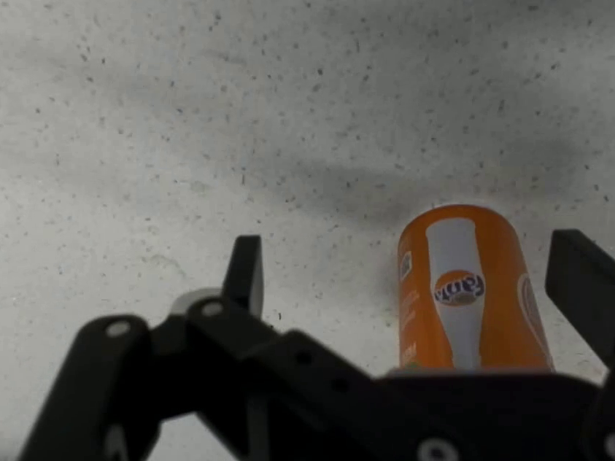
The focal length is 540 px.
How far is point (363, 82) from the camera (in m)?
0.208
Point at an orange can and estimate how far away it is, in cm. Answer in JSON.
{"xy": [470, 316], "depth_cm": 18.7}
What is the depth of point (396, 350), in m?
0.308
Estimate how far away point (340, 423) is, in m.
0.077
